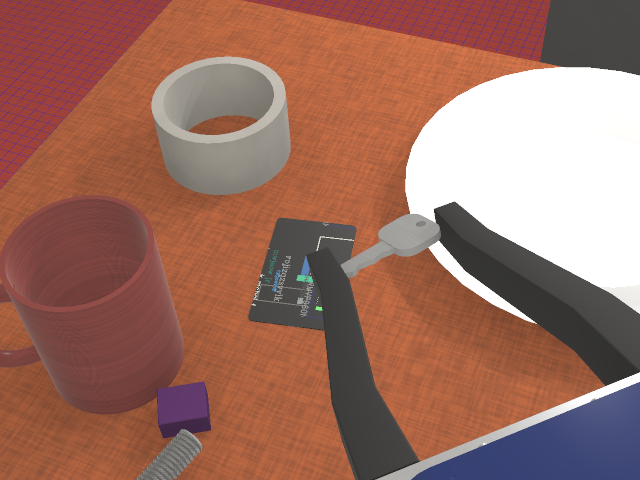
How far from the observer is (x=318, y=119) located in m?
0.654

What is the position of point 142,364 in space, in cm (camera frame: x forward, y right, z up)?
(47.4, -9.6, -6.7)

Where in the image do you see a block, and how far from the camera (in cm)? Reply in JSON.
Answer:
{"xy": [183, 409], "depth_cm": 47.7}

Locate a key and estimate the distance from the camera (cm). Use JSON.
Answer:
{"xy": [397, 241], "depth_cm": 33.9}

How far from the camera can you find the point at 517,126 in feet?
2.056

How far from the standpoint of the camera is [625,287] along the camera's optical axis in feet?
1.746

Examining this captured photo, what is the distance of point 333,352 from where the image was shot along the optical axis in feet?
0.927

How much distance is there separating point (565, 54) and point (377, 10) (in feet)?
2.426

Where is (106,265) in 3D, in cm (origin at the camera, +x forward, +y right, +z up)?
(51.5, -12.5, -1.5)

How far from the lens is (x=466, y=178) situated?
23.41 inches

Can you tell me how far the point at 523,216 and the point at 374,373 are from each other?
0.505 ft

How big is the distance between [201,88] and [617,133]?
299 millimetres

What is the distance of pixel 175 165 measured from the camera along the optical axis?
0.602m

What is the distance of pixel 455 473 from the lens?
0.743 ft

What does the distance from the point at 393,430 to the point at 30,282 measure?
0.295m

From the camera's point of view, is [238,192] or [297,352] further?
[238,192]

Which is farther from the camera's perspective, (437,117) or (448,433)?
(437,117)

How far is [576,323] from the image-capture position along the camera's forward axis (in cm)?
27.6

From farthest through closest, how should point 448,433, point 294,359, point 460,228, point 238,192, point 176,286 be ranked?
1. point 238,192
2. point 176,286
3. point 294,359
4. point 448,433
5. point 460,228
